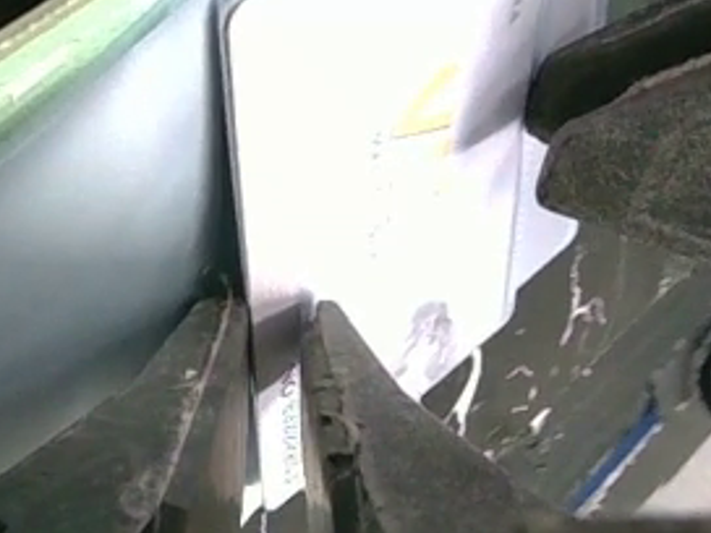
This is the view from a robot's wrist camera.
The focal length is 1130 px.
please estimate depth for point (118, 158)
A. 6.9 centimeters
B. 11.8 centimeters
B. 11.8 centimeters

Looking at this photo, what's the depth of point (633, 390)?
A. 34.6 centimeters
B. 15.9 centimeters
A. 34.6 centimeters

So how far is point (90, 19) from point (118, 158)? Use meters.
0.017 meters.

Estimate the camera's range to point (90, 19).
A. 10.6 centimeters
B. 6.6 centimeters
A. 10.6 centimeters

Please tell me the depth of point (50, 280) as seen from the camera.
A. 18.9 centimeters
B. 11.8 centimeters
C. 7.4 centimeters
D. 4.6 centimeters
B. 11.8 centimeters

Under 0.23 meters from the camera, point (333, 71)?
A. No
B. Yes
B. Yes

